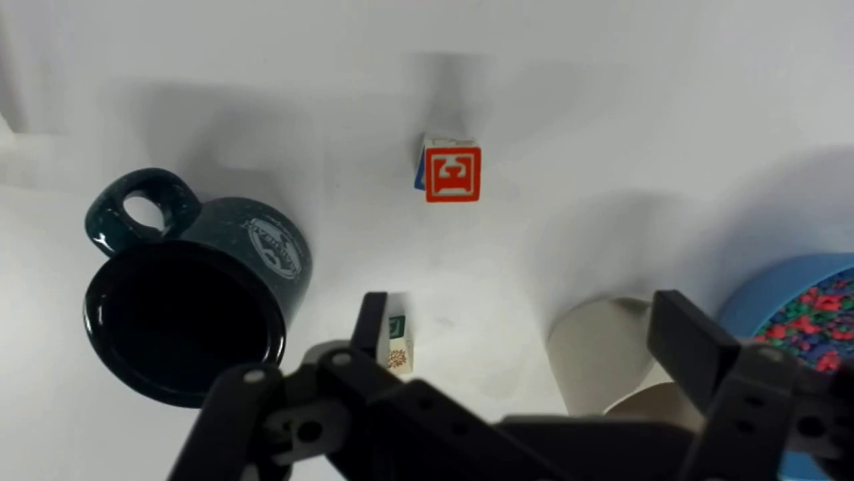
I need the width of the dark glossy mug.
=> I'd say 95 mm.
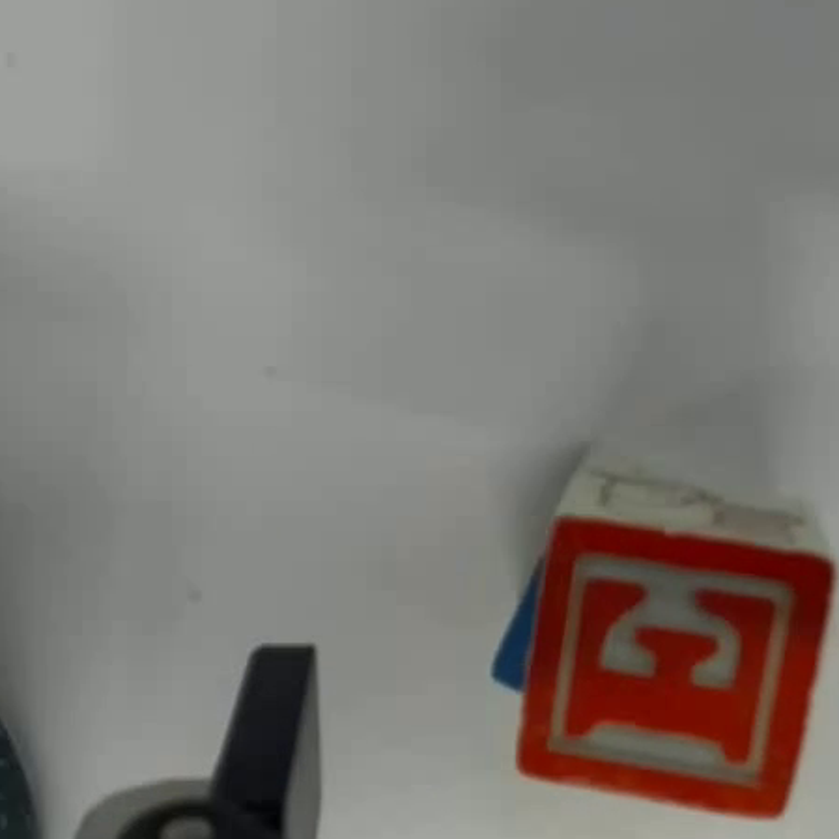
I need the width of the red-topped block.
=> I'd say 30 mm.
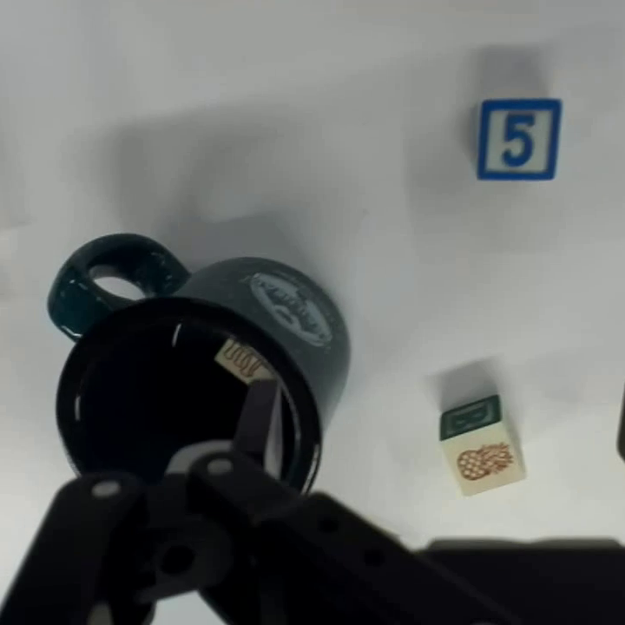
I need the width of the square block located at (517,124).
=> I'd say 29 mm.
